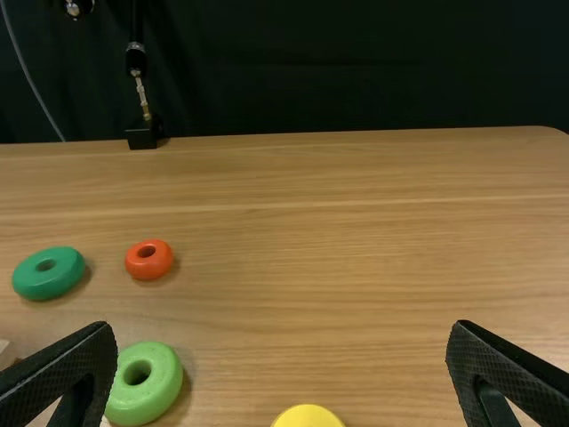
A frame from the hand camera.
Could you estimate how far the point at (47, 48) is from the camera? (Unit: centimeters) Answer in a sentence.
The depth of the point at (47, 48) is 61.3 centimeters.
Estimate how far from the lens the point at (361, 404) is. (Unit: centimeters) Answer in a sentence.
Seen from the camera, the point at (361, 404) lies at a depth of 22.0 centimeters.
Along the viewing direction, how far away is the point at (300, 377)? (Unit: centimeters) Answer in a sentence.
From the viewpoint of this photo, the point at (300, 377) is 23.6 centimeters away.
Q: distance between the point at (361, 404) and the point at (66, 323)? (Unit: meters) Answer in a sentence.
Measured point to point, the point at (361, 404) and the point at (66, 323) are 0.240 meters apart.
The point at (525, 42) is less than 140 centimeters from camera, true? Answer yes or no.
Yes.
